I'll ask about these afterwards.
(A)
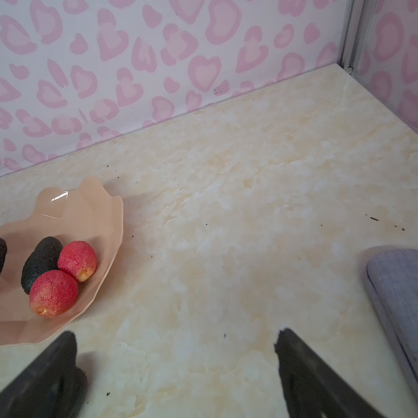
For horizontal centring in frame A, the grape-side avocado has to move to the right.
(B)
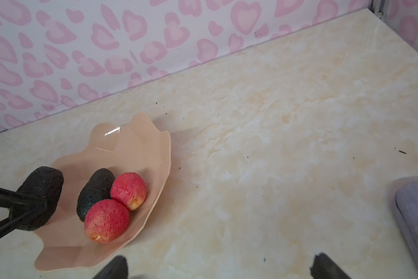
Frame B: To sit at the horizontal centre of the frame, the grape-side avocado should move right.
